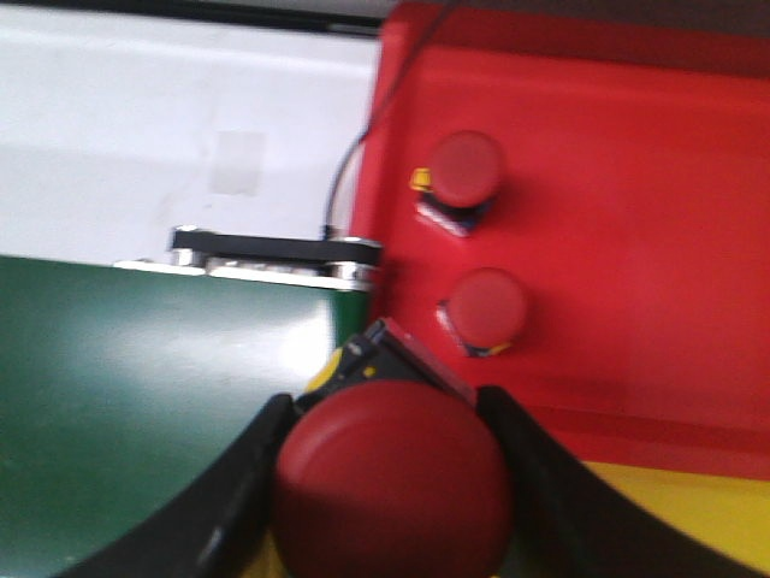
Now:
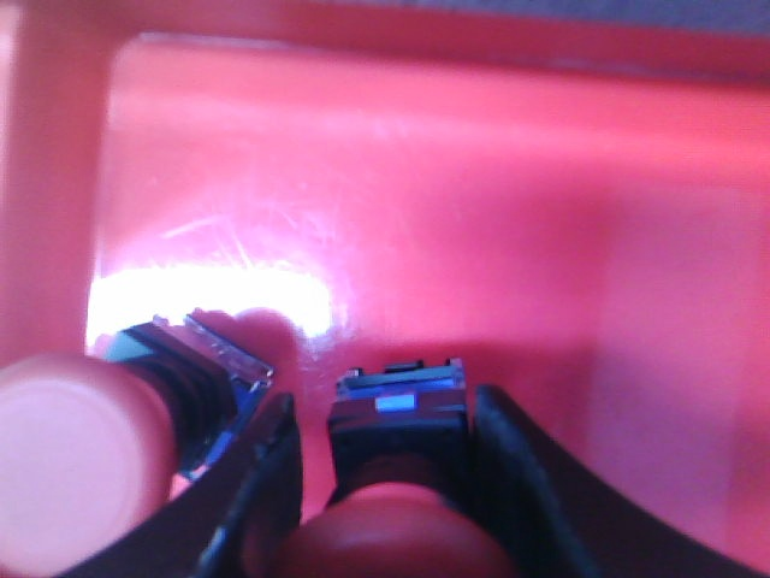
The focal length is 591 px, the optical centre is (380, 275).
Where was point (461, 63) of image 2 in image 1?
[583, 58]
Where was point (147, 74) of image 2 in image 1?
[431, 62]
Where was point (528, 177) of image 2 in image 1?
[617, 111]
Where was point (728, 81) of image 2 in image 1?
[714, 68]
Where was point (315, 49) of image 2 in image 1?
[512, 51]
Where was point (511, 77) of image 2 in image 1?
[608, 65]
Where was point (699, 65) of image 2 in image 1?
[699, 60]
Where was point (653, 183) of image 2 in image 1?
[679, 115]
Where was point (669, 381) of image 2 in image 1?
[690, 209]
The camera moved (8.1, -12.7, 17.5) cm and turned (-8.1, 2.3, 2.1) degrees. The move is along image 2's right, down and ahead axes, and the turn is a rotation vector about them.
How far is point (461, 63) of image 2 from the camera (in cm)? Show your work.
Match in image 1: (583, 58)
Lens distortion: small
With the camera's turn undone = (583, 58) rotated by (8.1, -2.3, -2.1) degrees = (559, -47)
Disparity in y = -47 - 63 = -110 px
Pixels from centre = -47 - 275 = -322 px
Depth = (focal length × move down - pixels from centre × move ahead) / disparity = (591 × (-12.7) - (-322) × 17.5) / (-110) = (-7505.7 - (-5635)) / (-110) = -1870.7 / (-110) = 17.0 cm
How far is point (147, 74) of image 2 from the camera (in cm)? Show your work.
Match in image 1: (431, 62)
Lens distortion: small
With the camera's turn undone = (431, 62) rotated by (8.1, -2.3, -2.1) degrees = (400, -39)
Disparity in x = 400 - 147 = 253 px
Pixels from centre = 400 - 380 = 20 px
Depth = (focal length × move right - pixels from centre × move ahead) / disparity = (591 × 8.1 - 20 × 17.5) / 253 = (4787.1 - 350) / 253 = 4437.1 / 253 = 17.5 cm
